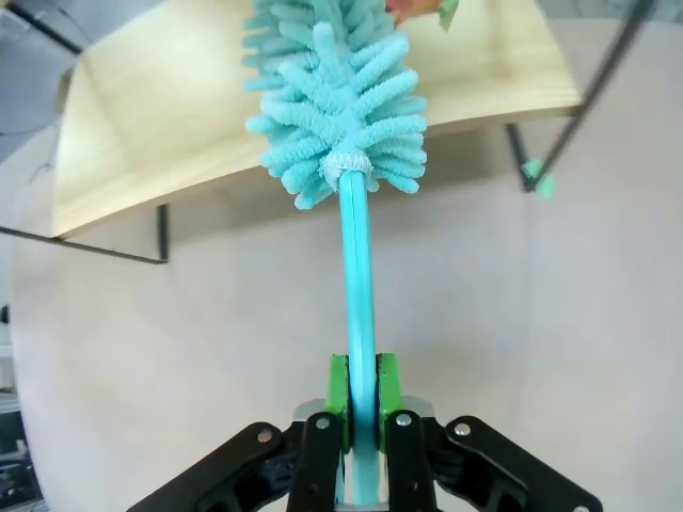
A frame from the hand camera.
[request] What's the as-the-crow-flies distance from the microfibre duster at pixel (336, 96) to pixel (433, 393) in centimeters? Answer in JSON.
[reply] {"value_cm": 28.0}
[request] What's the as-the-crow-flies distance from pixel (530, 83) to pixel (519, 378) in centimeters? Answer in JSON.
[reply] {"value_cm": 24.6}
[request] What's the as-the-crow-flies distance from pixel (649, 383) to pixel (153, 81) in centimeters? Answer in JSON.
[reply] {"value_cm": 51.6}
[request] What's the as-the-crow-flies distance from pixel (507, 378) to pixel (455, 470) in centimeters? Answer in JSON.
[reply] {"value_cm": 25.5}
[request] What depth does the camera see pixel (153, 81) at in centimeters? Answer in JSON.
[reply] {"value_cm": 28.0}
[request] which one is more distant pixel (507, 378) or the microfibre duster at pixel (336, 96)
Answer in JSON.
[reply] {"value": "pixel (507, 378)"}
[request] Camera distance of pixel (519, 378) in centimeters? Answer in JSON.
[reply] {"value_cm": 30.8}
[request] closer one? pixel (530, 83) / pixel (455, 470)
Answer in JSON.
[reply] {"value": "pixel (455, 470)"}
